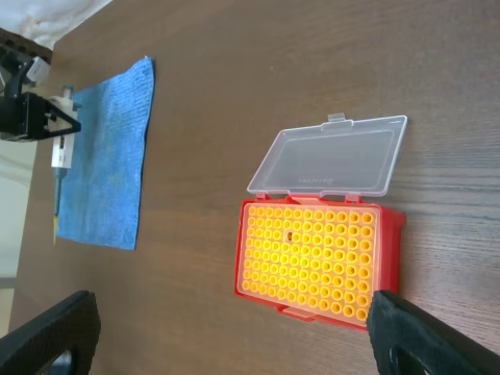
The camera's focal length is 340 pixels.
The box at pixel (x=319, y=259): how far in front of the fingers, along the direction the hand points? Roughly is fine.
Looks like 12 centimeters.
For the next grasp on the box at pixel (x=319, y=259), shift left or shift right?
right
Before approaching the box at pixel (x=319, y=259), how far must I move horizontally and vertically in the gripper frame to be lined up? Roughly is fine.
You'd move 6 centimeters to the right and 8 centimeters down.
